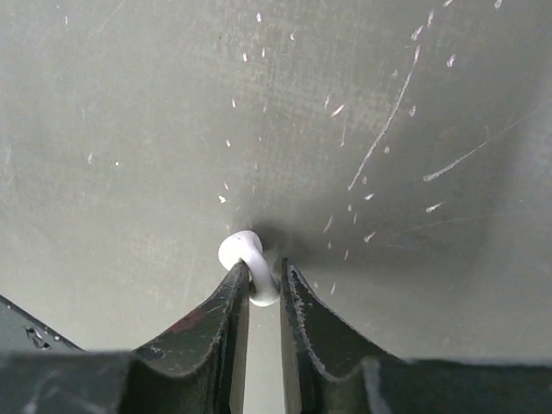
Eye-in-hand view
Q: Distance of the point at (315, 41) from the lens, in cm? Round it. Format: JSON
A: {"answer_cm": 12}
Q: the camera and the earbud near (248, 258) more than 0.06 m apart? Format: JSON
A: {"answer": true}
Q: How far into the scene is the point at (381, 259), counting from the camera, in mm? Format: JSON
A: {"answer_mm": 136}
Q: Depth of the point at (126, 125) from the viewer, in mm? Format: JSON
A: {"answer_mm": 172}
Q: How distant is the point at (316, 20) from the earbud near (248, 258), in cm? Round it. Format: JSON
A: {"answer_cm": 8}
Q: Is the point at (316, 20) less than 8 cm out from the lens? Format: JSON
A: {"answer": false}
